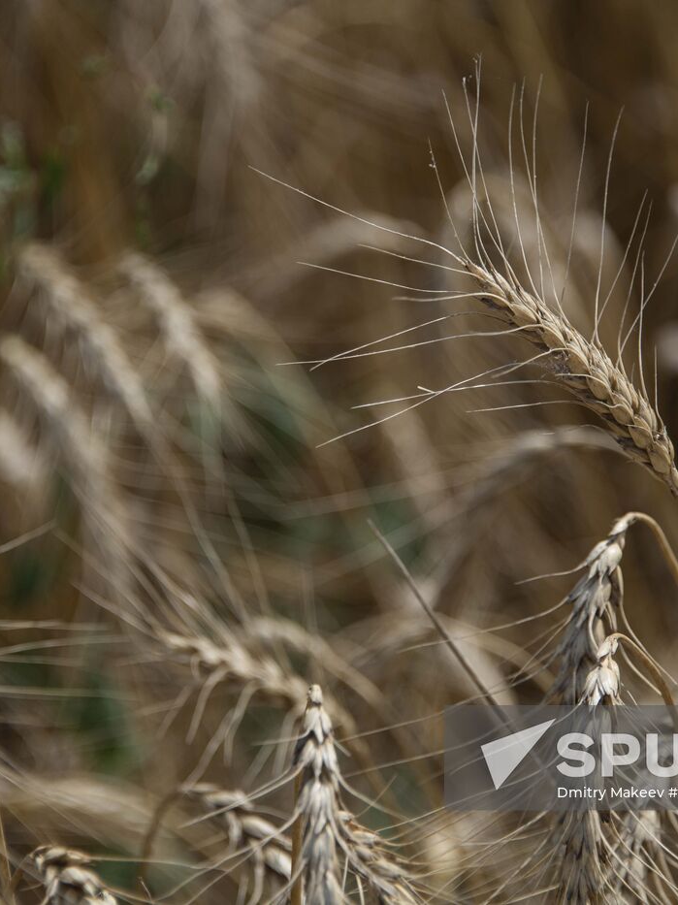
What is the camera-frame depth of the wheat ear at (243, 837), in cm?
152.0
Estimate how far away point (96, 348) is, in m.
1.682
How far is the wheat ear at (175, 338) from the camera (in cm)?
168.4
